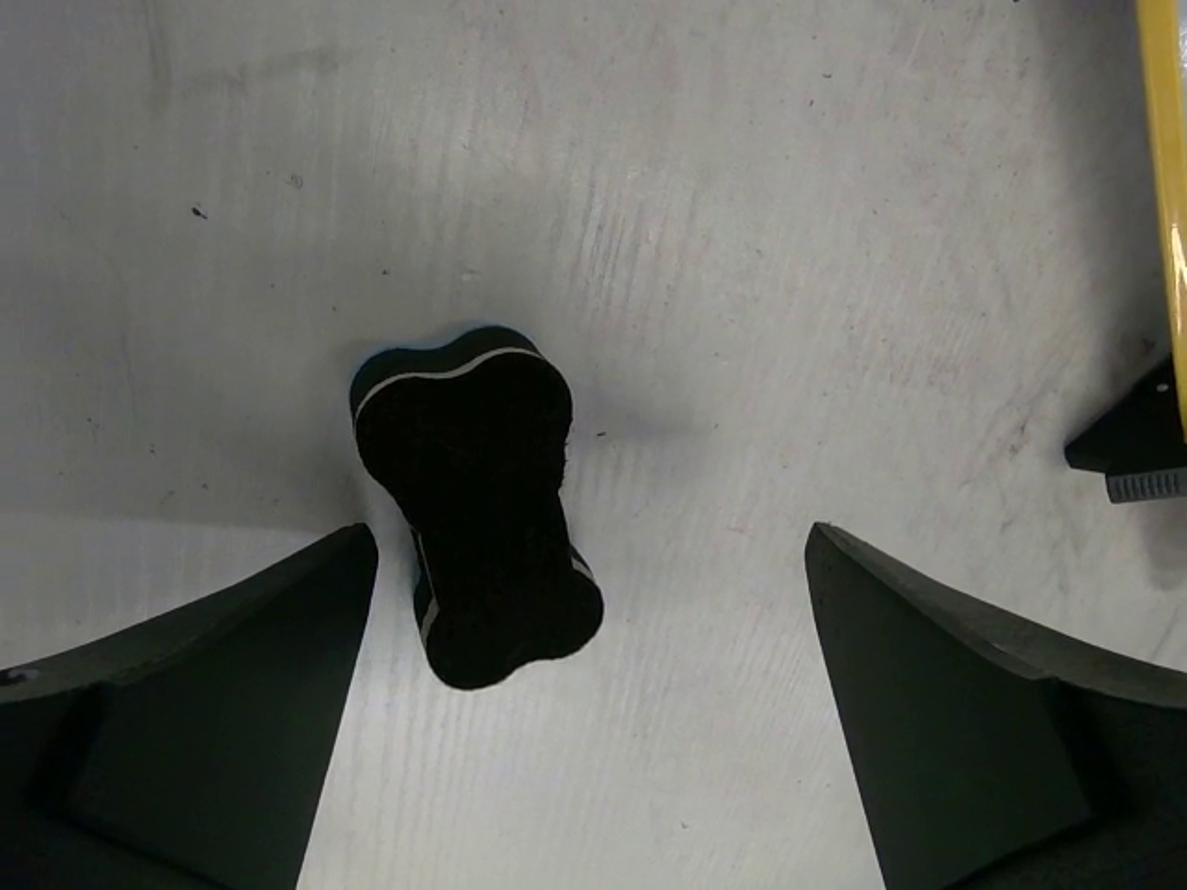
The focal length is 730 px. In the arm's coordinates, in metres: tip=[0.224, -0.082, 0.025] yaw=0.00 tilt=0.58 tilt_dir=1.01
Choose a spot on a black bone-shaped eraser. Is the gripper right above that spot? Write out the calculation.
Black bone-shaped eraser: pixel (481, 507)
Where the gripper would land: (563, 501)
Error right in the picture ≈ -0.022 m
Error up in the picture ≈ 0.012 m
Picture right, in the arm's axes = (cos(yaw), sin(yaw)) = (cos(0.00), sin(0.00)) = (1.000, 0.000)
Picture up, in the arm's axes = (-sin(yaw), cos(yaw)) = (0.000, 1.000)
Move = error right × picture right + error up × picture up = -0.022 × (1.000, 0.000) + 0.012 × (0.000, 1.000) = (-0.022, 0.012) m
Goal = tip + move = (0.224, -0.082) + (-0.022, 0.012) = (0.202, -0.070) m
Distance to move = √((-0.022)² + 0.012²) = 0.025 m
Lined up (within 0.02 m)? 0.025 ≥ 0.02, so no
